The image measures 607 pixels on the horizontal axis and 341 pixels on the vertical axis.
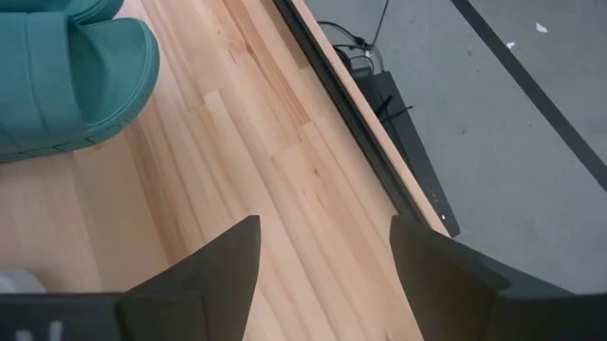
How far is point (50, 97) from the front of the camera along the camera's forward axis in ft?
0.702

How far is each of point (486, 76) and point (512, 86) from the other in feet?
0.407

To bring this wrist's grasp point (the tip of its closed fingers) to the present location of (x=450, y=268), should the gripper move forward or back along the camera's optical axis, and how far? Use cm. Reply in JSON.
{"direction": "back", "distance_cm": 3.7}

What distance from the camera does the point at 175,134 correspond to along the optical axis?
414 mm

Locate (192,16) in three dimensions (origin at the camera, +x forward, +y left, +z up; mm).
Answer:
(467, 164, 239)

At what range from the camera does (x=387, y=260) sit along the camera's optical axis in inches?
14.23

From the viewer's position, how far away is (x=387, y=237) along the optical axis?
14.52 inches

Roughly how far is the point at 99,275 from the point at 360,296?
25.9 centimetres

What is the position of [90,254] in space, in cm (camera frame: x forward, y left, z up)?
(22.7, 15.5, -6.0)

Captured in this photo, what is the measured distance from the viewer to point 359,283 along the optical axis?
35.5 centimetres

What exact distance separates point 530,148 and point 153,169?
149.2 cm

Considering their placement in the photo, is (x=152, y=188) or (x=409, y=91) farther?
(x=409, y=91)

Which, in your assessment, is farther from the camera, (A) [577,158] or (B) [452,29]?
(B) [452,29]

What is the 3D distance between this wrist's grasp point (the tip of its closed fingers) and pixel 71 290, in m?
0.217

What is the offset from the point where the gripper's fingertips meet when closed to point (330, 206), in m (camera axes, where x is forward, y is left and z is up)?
(0.272, -0.027, -0.022)

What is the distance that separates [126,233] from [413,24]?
1581 mm

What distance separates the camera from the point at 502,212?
4.059ft

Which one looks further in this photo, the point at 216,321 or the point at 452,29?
the point at 452,29

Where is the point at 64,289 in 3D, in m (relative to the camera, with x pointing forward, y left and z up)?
(0.220, 0.170, -0.084)

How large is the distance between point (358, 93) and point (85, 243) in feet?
1.143

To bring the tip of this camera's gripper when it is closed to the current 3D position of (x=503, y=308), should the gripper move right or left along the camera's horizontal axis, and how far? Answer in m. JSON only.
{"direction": "right", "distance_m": 0.028}

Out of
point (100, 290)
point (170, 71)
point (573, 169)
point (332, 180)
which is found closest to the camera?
point (100, 290)

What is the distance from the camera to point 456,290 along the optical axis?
0.071 metres

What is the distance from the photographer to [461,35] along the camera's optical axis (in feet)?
4.849

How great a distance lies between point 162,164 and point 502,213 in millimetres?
1309

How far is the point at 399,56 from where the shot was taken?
1.452m

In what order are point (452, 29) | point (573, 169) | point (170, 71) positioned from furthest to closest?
point (452, 29)
point (573, 169)
point (170, 71)
